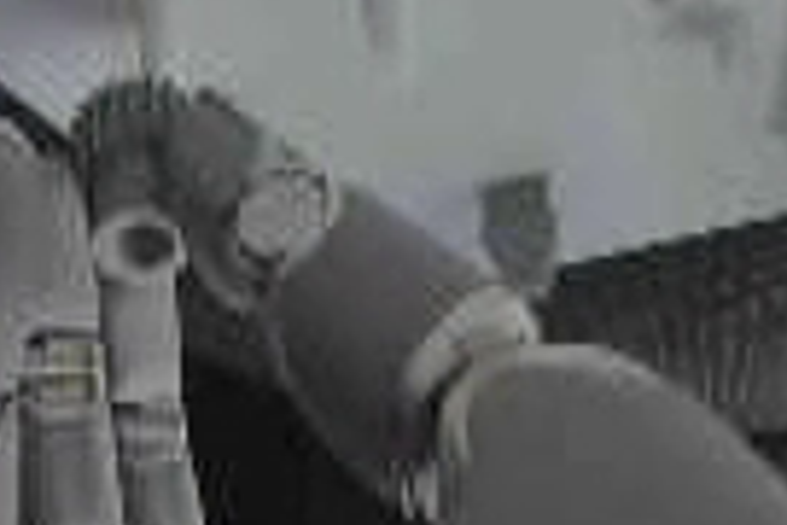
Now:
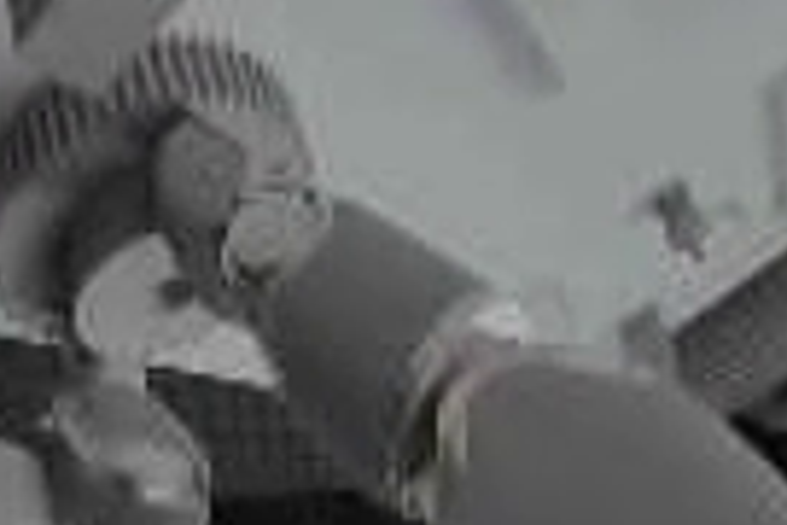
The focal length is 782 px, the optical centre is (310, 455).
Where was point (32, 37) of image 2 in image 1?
moved
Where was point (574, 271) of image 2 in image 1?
out of view
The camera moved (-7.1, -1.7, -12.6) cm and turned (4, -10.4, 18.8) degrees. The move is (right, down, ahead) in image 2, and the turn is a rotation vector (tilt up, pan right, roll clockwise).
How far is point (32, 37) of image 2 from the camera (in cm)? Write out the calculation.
Match in image 1: it moved, so can't triangulate
Depth ~ 7.2 cm
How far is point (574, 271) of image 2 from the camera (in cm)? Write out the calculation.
Match in image 1: out of view, so can't triangulate
Depth ~ 25.4 cm
